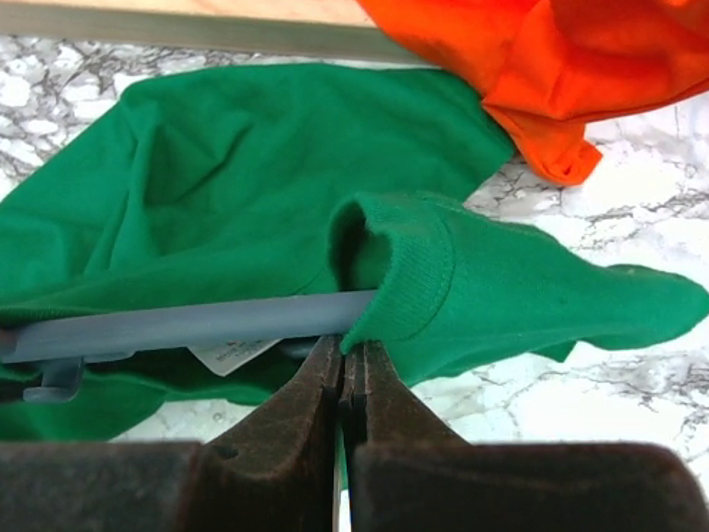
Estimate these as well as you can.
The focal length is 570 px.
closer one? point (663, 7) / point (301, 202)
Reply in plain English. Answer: Looking at point (663, 7) and point (301, 202), the camera sits closer to point (663, 7).
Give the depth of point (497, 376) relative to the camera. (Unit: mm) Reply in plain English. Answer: The camera is separated from point (497, 376) by 371 millimetres.
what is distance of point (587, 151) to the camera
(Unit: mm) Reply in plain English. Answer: Point (587, 151) has a depth from the camera of 357 millimetres.
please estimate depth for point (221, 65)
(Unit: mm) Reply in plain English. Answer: The z-distance from the camera to point (221, 65) is 390 millimetres.
